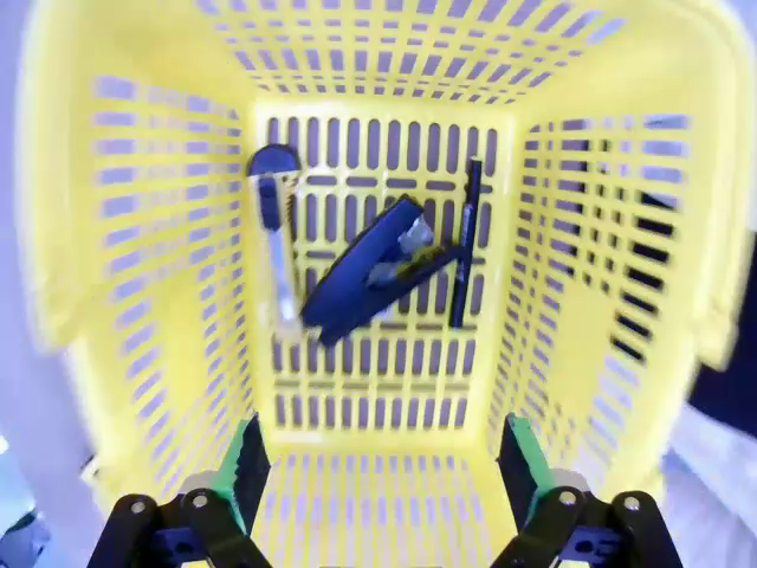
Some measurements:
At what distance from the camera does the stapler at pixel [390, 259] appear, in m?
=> 0.296 metres.
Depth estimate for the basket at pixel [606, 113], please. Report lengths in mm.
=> 181 millimetres.
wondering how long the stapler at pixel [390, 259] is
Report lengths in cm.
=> 10.7 centimetres.
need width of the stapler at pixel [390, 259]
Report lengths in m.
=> 0.049 metres.
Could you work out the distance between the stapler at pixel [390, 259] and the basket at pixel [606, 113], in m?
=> 0.170 metres.
